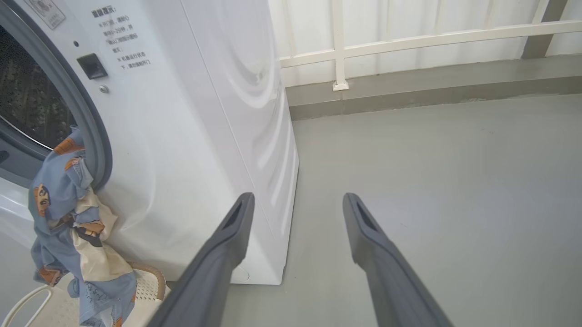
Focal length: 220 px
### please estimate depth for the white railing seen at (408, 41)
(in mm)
870

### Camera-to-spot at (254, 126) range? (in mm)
355

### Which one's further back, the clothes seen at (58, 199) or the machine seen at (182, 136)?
clothes

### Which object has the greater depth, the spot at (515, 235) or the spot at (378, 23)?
spot at (378, 23)

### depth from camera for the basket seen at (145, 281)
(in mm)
418

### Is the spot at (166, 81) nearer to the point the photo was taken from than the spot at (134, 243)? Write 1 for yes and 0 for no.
1

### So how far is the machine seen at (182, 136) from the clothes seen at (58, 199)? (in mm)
214

